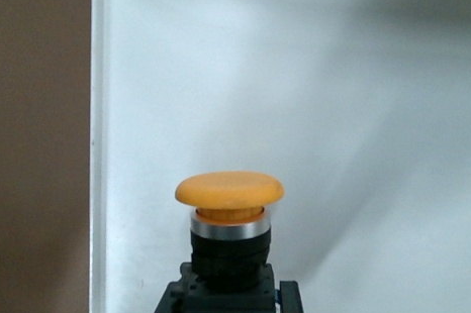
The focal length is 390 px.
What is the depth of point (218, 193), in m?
0.143
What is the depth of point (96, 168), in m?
0.180
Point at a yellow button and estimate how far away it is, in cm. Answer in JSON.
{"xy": [227, 197], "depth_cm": 14.3}
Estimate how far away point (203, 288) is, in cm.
14.3
